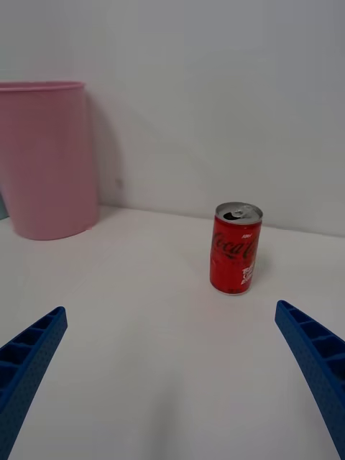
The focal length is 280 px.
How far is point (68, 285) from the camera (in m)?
0.358
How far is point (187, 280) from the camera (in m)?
0.364
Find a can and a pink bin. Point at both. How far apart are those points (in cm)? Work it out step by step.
Can: at (236, 249), depth: about 30.4 cm
Pink bin: at (47, 162), depth: about 39.8 cm
Gap in the image plane: about 27.2 cm
Depth gap = 39.8 - 30.4 = 9.4 cm
Distance = sqrt(gap in the image plane^2 + depth gap^2) = sqrt(27.2^2 + 9.4^2) = 28.8 cm
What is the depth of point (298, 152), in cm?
41.8
